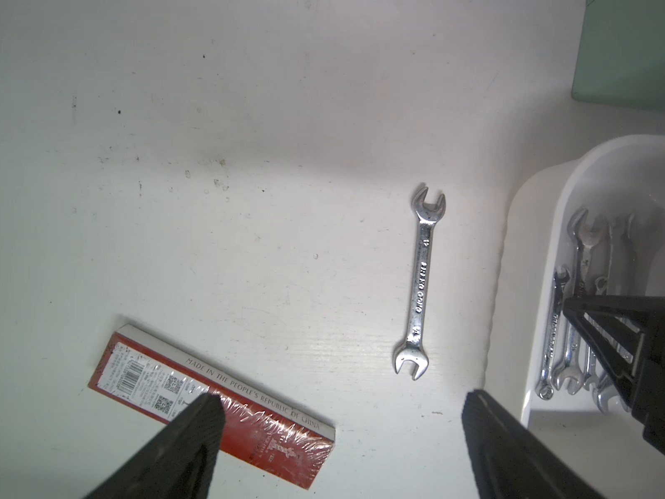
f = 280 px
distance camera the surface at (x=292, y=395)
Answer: 0.244 meters.
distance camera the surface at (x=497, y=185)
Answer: 0.221 meters.
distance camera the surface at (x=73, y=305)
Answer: 0.231 meters.
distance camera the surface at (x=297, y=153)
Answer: 0.217 meters.
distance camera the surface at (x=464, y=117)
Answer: 0.214 meters.
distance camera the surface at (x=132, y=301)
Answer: 0.231 meters.
